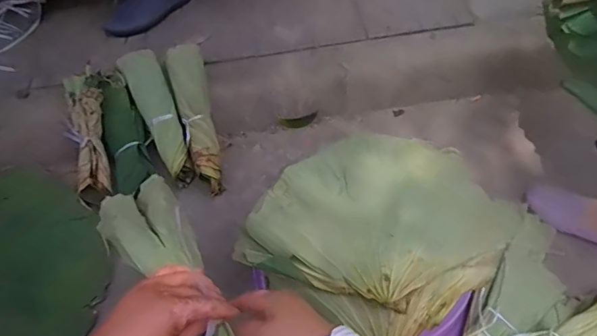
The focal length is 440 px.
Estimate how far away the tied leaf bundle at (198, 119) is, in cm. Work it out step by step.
Endpoints: (179, 44), (218, 194)
True size ≈ 38.4 cm
Apparent size = √((218 − 179)² + (194 − 44)²) = 155 px
Distance from the camera = focal length × true size / apparent size = 440 × 38.4 / 155 = 109.0 cm
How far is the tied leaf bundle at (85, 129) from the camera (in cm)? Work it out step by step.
Endpoints: (79, 74), (96, 211)
True size ≈ 34.0 cm
Apparent size = √((96 − 79)² + (211 − 74)²) = 138 px
Distance from the camera = focal length × true size / apparent size = 440 × 34.0 / 138 = 108.4 cm
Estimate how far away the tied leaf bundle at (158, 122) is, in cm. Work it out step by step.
Endpoints: (131, 52), (193, 179)
True size ≈ 35.2 cm
Apparent size = √((193 − 131)² + (179 − 52)²) = 141 px
Distance from the camera = focal length × true size / apparent size = 440 × 35.2 / 141 = 109.8 cm
